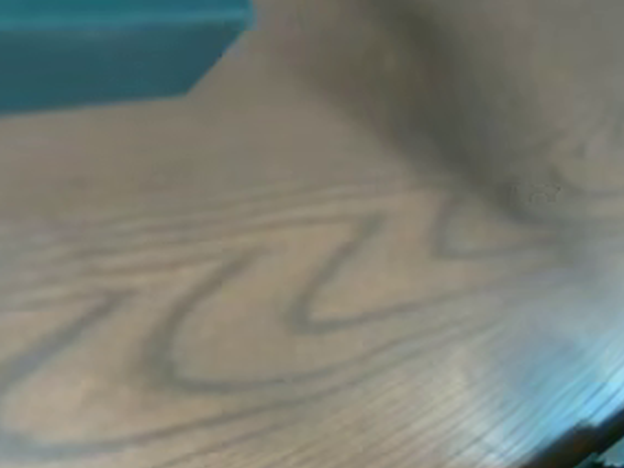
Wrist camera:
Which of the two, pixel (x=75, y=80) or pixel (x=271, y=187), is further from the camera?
Pixel (x=271, y=187) is farther.

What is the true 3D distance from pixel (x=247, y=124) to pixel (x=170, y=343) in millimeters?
Straight line: 151 mm.

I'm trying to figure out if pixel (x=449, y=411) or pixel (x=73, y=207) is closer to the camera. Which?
Pixel (x=73, y=207) is closest.

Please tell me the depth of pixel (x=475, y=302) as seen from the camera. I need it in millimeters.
The depth is 515 mm.

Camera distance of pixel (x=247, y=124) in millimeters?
442 mm.

